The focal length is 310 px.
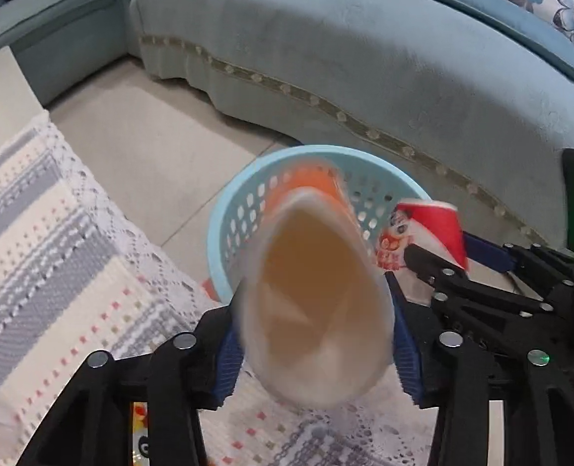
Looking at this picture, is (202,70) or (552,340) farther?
(202,70)

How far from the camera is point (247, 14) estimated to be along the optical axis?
0.561m

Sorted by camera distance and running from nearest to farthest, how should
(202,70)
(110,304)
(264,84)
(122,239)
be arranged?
(110,304), (122,239), (264,84), (202,70)

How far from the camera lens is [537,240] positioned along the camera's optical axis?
1.711 ft

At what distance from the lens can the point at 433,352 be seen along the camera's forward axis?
7.6 centimetres

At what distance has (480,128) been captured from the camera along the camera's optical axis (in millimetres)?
452

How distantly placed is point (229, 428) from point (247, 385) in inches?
1.20

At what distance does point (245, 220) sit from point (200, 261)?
12.54 inches

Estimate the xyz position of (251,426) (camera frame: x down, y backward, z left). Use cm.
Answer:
(11.7, -15.7, 2.4)

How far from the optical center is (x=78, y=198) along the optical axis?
23.2 centimetres

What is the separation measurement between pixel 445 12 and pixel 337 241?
2.503ft

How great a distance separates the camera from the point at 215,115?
890 mm

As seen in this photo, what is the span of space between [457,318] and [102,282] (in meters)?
0.227

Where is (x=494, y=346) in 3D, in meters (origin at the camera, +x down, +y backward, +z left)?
(0.050, -0.100, -0.084)

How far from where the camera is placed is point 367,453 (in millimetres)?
148

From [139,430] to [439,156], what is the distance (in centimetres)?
64.2

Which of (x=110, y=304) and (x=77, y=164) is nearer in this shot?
(x=110, y=304)

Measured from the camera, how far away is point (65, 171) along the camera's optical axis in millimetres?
248

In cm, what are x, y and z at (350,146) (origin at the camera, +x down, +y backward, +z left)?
(-19.6, -66.6, -14.3)

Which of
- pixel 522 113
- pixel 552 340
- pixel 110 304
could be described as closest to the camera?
pixel 552 340

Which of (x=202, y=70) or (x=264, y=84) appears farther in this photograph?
(x=202, y=70)

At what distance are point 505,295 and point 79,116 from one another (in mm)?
1232

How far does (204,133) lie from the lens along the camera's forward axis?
0.847 m
